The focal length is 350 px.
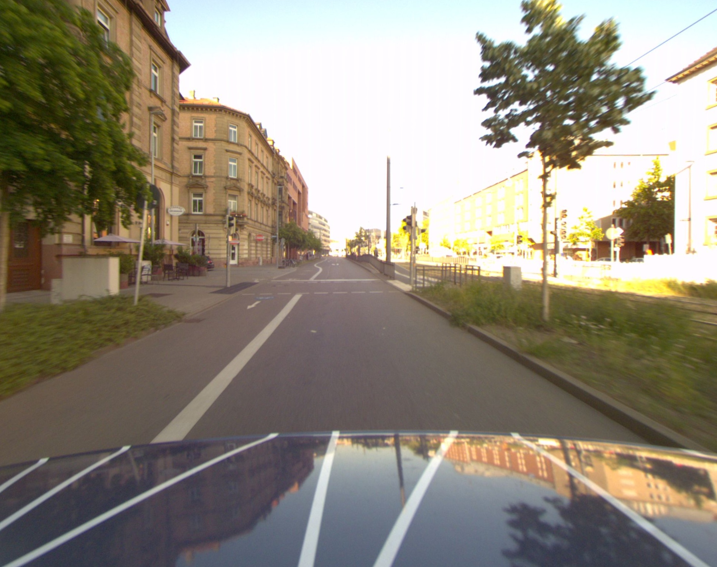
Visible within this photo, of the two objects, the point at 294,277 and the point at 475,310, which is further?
the point at 294,277

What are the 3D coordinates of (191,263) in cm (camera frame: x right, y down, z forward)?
(-1045, -124, 2096)

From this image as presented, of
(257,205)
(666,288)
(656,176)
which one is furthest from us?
(656,176)

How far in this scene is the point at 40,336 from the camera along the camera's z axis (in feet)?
17.0

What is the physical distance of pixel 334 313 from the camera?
953 centimetres

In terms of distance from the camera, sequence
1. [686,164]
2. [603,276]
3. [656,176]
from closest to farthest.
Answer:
[603,276], [686,164], [656,176]

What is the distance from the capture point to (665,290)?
47.1ft

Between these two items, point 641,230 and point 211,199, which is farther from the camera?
point 641,230

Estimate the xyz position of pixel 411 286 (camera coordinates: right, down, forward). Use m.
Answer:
(2.32, 0.11, 16.03)

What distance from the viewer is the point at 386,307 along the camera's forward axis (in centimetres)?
1063

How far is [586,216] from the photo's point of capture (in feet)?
146

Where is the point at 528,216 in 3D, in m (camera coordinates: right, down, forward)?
(30.90, -12.57, 65.66)

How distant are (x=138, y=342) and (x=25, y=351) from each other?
1.99m

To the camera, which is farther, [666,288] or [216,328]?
[666,288]

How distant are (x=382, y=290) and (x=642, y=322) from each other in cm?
949

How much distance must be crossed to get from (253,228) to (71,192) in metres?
34.0

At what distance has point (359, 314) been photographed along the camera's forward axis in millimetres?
9397

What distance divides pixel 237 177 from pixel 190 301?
26561 mm

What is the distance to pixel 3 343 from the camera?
459cm

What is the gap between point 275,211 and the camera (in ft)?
167

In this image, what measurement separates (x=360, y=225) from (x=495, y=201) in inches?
1601

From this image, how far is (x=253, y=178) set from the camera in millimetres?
38389

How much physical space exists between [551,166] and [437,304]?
16.7 feet
